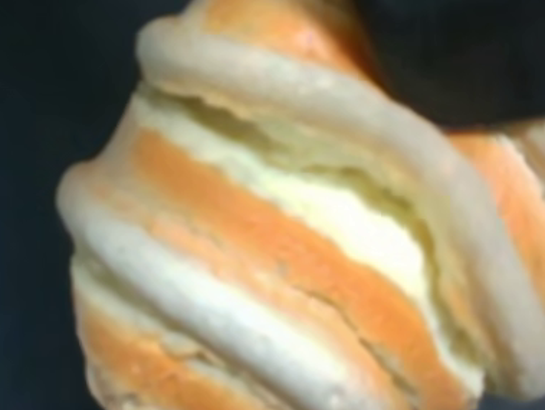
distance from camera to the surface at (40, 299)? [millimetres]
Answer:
Maybe 331 millimetres.
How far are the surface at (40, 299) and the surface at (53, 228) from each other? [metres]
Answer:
It's about 0.03 metres.
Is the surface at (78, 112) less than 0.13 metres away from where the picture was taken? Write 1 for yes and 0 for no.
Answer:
0
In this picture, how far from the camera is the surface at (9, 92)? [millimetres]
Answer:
The camera is 321 millimetres from the surface at (9, 92).
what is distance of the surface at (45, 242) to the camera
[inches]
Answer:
It's 13 inches away.
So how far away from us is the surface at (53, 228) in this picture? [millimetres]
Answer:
It's about 329 millimetres away.
